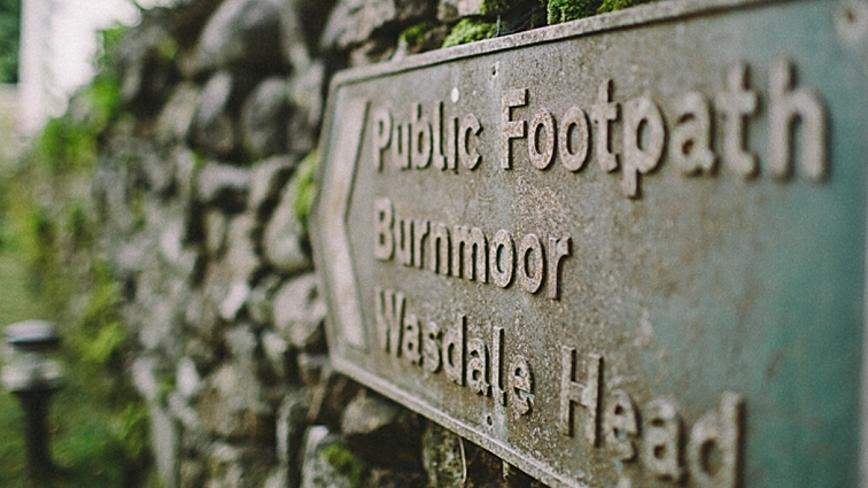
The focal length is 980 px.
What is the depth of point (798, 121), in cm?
100.6
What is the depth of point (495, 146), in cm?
141.7
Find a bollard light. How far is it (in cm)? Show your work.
Pixel: (32, 384)
Edge pixels: (29, 320), (39, 478)
Apparent size = √((39 − 29)² + (478 − 320)²) = 158 px
Real size ≈ 48.0 cm
Distance from the camera = focal length × real size ÷ apparent size = 980 × 48.0 ÷ 158 = 297.7 cm
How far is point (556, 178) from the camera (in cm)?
130.1
